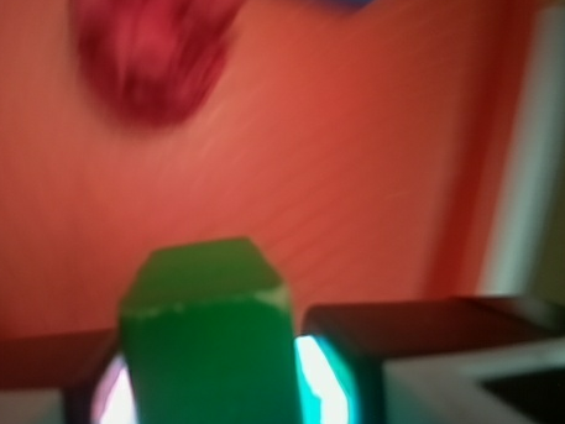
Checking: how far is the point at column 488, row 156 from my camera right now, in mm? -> 175 mm
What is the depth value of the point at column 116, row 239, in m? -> 0.13 m
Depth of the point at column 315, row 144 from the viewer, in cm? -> 15 cm
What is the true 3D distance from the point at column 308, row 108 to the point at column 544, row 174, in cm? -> 12 cm
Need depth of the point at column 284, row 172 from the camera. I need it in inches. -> 6 in
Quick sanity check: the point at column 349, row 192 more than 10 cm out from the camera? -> yes
